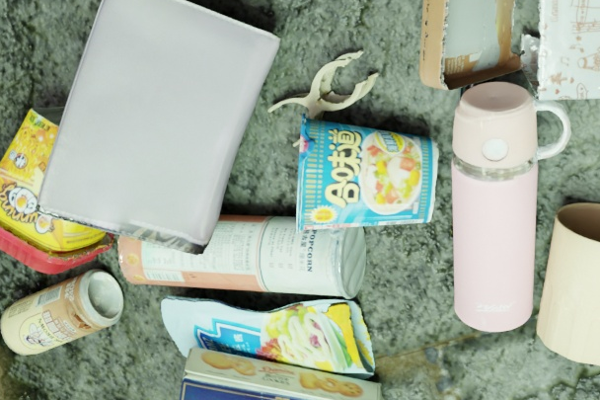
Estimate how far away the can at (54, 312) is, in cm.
90.0
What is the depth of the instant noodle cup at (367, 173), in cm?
73.6
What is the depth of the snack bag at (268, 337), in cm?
84.3
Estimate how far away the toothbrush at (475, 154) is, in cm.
73.8
